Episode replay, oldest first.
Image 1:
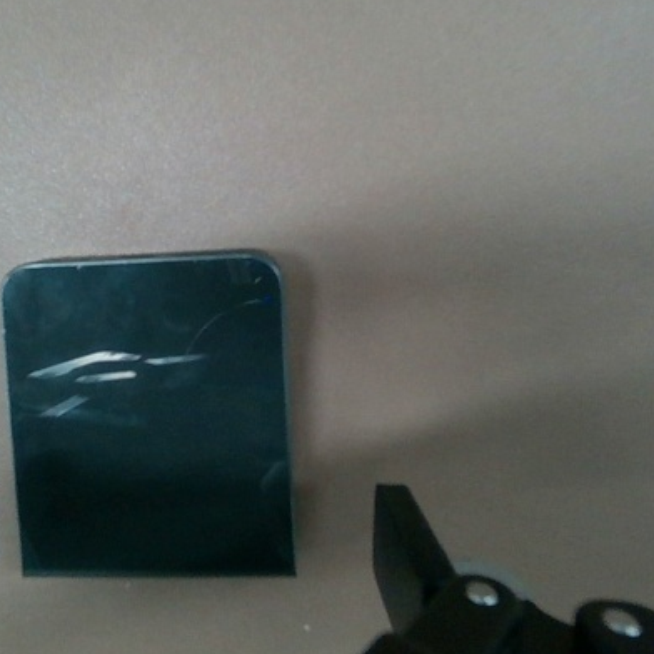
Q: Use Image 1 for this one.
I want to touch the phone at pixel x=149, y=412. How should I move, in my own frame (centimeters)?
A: 1.1cm left, 2.1cm up and 0.6cm forward
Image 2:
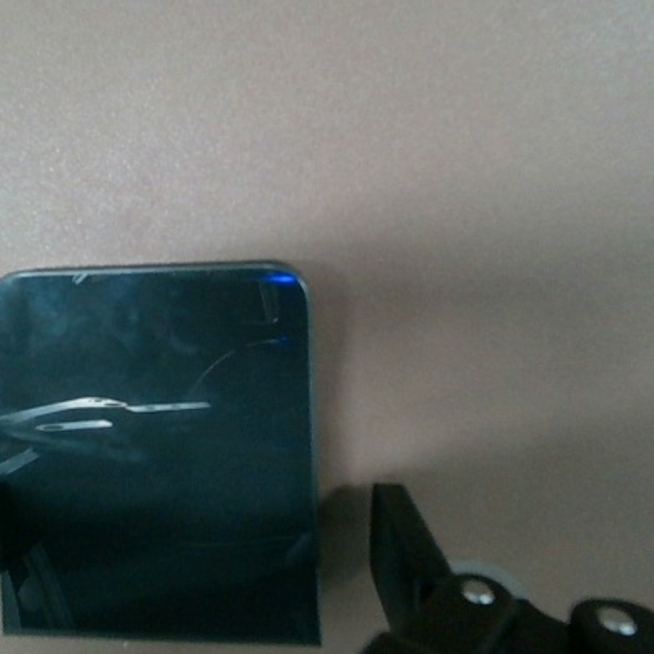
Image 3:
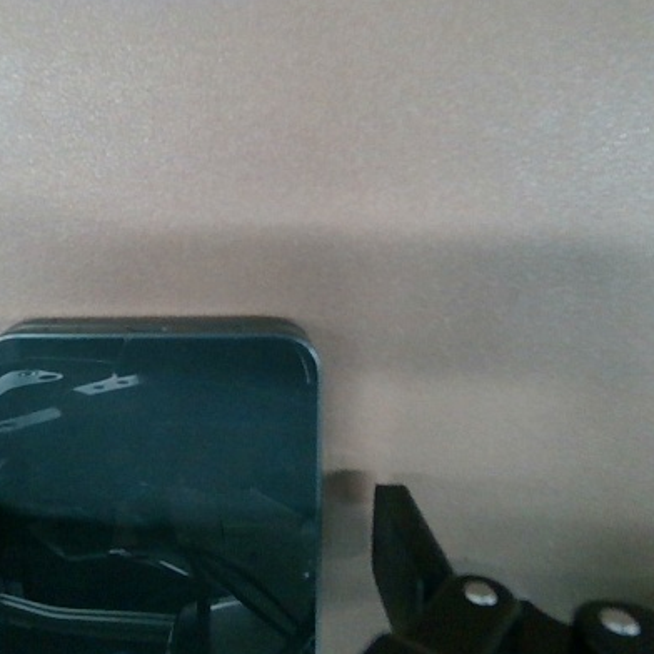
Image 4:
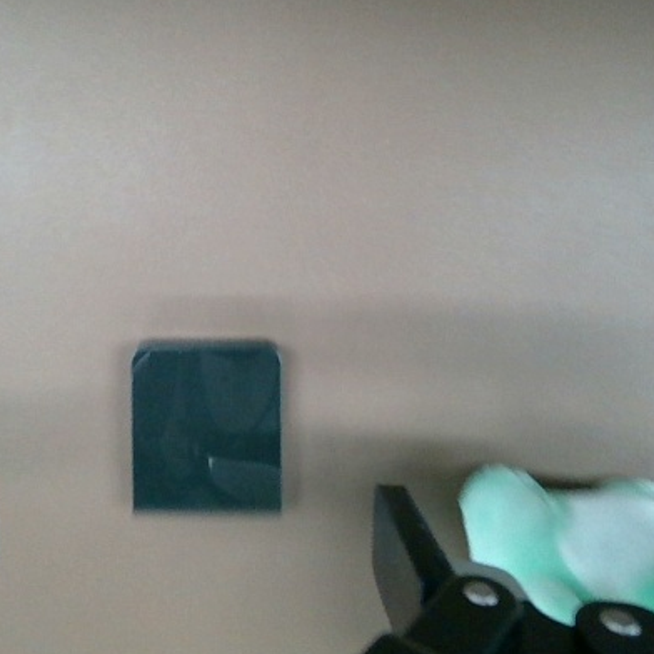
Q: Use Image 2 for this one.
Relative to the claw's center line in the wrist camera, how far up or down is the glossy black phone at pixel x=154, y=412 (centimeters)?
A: 2.9cm up
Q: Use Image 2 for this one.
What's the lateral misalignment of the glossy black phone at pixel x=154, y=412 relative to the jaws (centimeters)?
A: 0.7cm left
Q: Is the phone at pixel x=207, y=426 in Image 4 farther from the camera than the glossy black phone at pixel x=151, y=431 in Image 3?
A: Yes
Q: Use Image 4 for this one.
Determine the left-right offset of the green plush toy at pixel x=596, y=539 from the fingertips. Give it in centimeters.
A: 15.1cm right
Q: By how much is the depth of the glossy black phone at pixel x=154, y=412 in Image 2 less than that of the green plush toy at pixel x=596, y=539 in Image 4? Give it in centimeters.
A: 10.1cm
